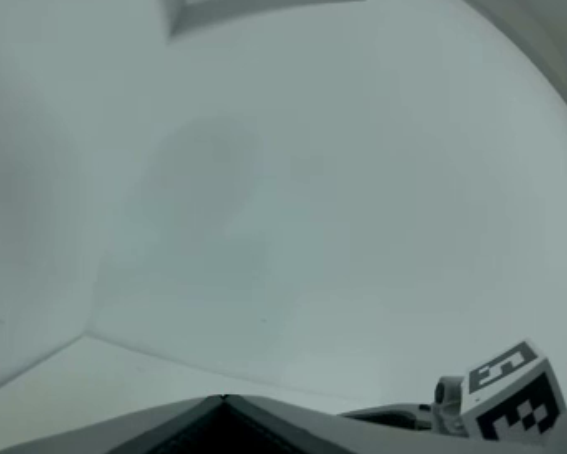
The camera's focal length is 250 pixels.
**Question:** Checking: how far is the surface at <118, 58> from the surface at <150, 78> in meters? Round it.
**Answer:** 0.17 m

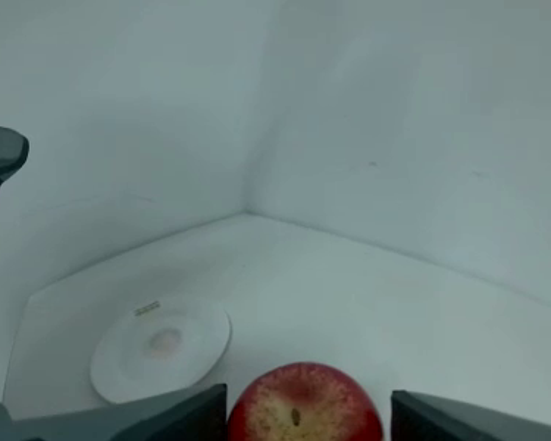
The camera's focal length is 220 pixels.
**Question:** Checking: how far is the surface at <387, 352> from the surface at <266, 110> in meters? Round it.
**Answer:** 0.58 m

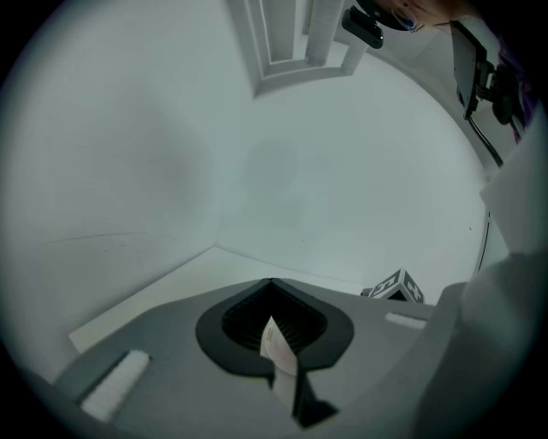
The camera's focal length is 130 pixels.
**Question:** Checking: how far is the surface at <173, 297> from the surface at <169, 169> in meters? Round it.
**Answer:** 0.31 m

